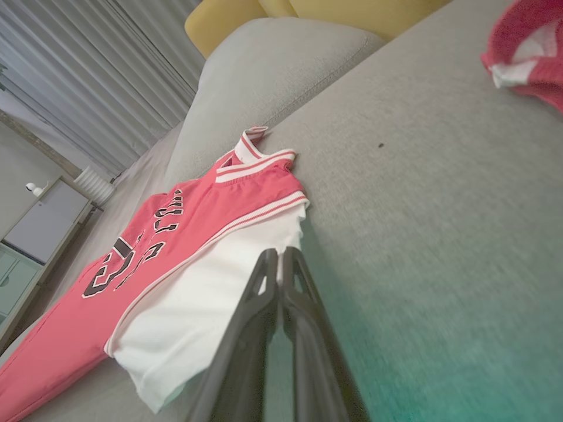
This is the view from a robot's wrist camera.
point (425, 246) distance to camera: 13.2 cm
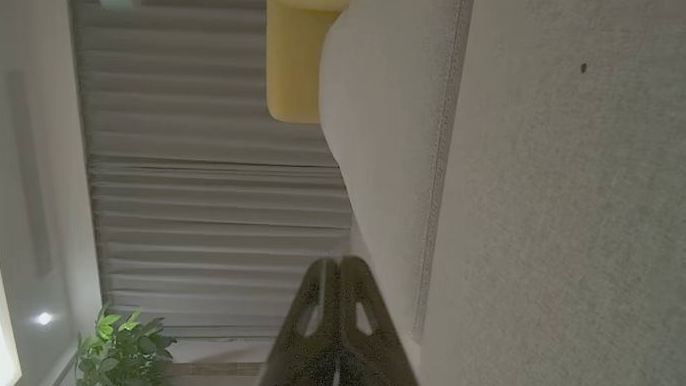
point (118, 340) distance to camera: 328.9 cm
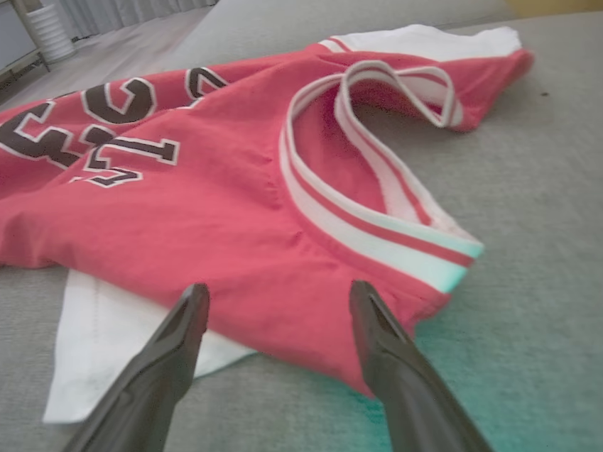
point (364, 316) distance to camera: 9.1 cm
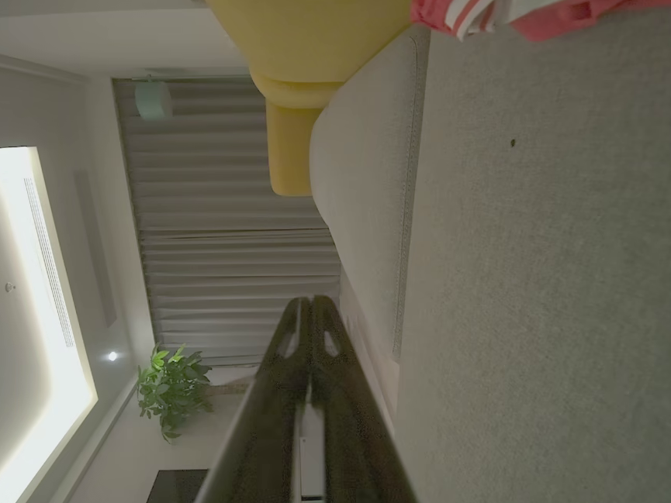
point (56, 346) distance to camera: 285.1 cm
